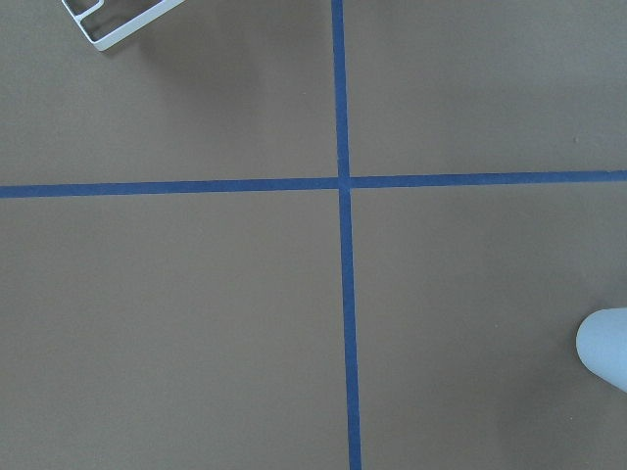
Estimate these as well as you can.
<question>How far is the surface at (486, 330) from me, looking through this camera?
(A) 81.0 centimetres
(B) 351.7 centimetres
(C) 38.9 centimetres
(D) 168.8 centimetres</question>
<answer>C</answer>
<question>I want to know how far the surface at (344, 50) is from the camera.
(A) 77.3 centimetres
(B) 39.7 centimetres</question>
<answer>B</answer>
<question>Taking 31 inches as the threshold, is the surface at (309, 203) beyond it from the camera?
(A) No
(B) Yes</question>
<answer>A</answer>
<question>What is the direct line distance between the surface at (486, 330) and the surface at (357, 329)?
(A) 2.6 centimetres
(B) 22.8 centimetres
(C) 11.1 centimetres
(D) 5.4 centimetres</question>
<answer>C</answer>
